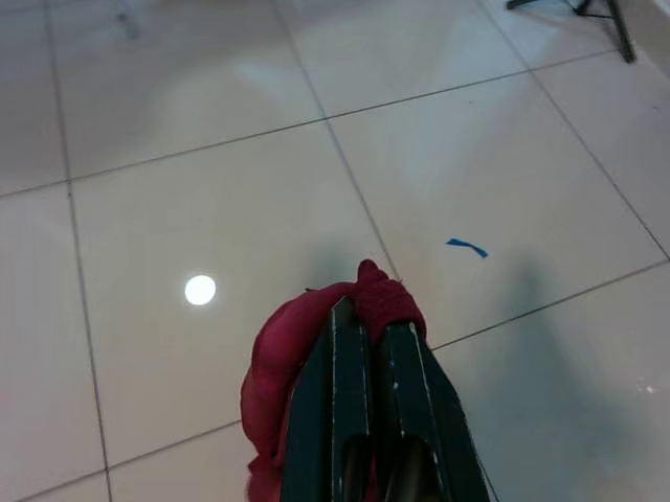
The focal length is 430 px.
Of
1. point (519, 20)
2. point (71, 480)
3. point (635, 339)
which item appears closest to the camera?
point (71, 480)

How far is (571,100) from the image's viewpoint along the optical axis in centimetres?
108.4

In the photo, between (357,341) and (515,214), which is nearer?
(357,341)

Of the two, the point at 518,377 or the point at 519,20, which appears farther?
the point at 519,20

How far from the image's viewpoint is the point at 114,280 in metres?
0.837

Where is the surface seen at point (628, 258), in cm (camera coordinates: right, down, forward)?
(62.1, 1.5, 91.5)

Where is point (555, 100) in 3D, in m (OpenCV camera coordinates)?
(0.549, -0.384, 1.082)

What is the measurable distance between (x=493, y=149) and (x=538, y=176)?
12.0cm

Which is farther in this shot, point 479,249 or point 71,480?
point 479,249

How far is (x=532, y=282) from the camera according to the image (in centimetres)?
88.5

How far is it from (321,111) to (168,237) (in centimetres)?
46.3

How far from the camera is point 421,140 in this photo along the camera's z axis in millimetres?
1008

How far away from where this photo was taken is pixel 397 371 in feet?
0.243

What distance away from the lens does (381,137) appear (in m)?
1.005

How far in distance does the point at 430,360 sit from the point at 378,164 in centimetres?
92.4

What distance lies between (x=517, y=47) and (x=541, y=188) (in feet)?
1.493

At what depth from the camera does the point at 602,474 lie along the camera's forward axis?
2.631 feet

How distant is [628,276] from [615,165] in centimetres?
28.0

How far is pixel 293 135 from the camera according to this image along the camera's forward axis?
99.5cm

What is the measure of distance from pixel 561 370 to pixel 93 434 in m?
0.862

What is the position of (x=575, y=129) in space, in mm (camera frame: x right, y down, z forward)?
(579, -301, 1046)

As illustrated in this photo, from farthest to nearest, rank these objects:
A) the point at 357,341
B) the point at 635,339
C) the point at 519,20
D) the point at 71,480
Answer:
the point at 519,20 → the point at 635,339 → the point at 71,480 → the point at 357,341

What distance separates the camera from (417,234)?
0.910 metres
